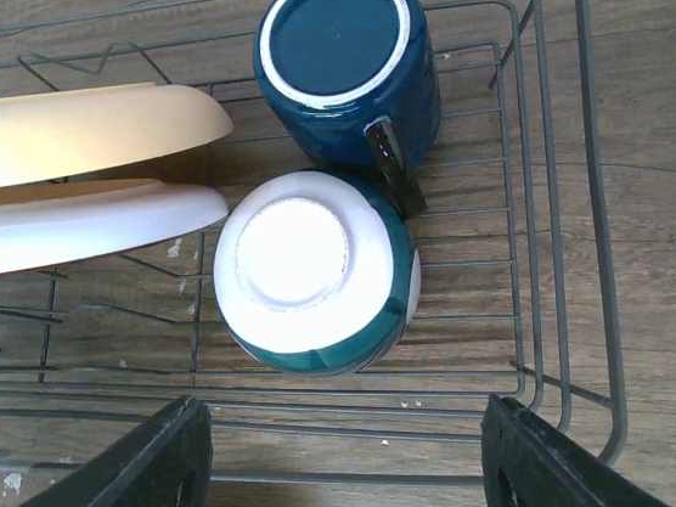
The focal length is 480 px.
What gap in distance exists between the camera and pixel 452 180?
298mm

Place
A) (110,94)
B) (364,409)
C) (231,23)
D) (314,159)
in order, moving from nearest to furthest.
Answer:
1. (110,94)
2. (314,159)
3. (364,409)
4. (231,23)

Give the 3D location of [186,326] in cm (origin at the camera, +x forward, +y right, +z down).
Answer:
(32.0, -10.2, 4.9)

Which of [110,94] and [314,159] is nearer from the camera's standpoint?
[110,94]

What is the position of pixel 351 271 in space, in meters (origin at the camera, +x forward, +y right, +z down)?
(0.216, 0.006, 0.008)

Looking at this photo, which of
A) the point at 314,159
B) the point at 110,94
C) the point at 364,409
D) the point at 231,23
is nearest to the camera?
the point at 110,94

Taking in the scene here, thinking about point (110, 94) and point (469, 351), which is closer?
point (110, 94)

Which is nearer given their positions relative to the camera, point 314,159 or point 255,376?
point 314,159

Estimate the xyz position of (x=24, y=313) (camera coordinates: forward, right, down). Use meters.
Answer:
(0.349, -0.232, 0.044)

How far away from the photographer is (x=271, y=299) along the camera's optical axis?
220 millimetres

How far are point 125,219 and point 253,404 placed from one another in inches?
6.40

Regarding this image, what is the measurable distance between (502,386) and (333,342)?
11.6 cm

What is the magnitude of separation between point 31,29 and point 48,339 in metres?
0.264

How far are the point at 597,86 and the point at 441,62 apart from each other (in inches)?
3.82

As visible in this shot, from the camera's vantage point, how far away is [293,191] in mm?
236

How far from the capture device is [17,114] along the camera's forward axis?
0.595 feet

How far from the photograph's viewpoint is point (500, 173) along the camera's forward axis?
0.293 meters

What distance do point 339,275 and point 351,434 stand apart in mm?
121

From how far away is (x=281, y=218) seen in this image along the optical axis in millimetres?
227

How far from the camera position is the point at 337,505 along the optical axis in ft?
0.914

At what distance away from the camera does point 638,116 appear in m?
0.281

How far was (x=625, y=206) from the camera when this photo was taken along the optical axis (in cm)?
27.4
